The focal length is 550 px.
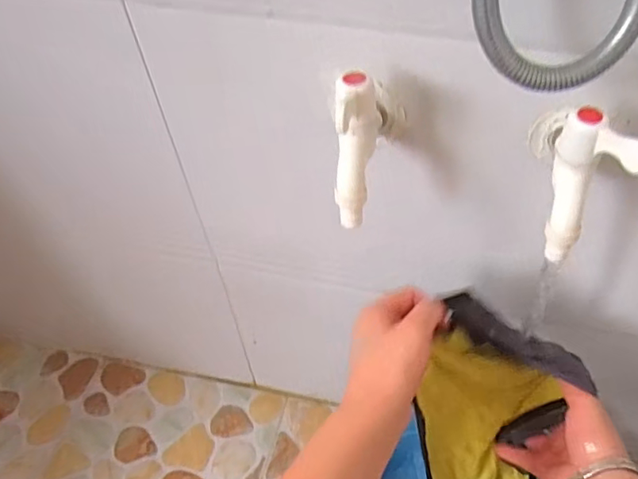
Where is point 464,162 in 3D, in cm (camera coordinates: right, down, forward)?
(11.6, -6.1, 42.8)

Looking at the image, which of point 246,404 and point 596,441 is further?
point 246,404

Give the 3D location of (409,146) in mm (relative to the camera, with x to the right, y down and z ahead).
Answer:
(72, -72, 426)

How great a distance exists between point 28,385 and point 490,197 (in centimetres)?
77.7

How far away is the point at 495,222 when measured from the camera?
0.48 metres

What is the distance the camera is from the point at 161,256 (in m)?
1.03

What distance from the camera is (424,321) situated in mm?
389

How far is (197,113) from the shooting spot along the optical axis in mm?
496

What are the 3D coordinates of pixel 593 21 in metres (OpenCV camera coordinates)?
(0.160, -0.127, 0.309)

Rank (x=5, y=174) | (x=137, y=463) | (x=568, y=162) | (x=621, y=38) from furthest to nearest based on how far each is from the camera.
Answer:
(x=5, y=174)
(x=137, y=463)
(x=568, y=162)
(x=621, y=38)

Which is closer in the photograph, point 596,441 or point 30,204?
point 596,441

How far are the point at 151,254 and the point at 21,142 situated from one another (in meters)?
0.27

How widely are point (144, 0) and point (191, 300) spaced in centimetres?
72.1

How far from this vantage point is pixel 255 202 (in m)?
0.59

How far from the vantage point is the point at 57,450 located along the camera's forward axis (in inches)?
32.28

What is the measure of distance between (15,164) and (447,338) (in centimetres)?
78.1

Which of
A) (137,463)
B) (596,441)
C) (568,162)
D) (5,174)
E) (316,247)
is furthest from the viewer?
(5,174)

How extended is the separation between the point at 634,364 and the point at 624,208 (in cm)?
27.2

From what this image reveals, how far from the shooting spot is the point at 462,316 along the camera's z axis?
1.459 feet

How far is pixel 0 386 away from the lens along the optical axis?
90.2 centimetres

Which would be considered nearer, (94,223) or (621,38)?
(621,38)

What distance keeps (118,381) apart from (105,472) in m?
0.14

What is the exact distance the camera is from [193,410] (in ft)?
2.75
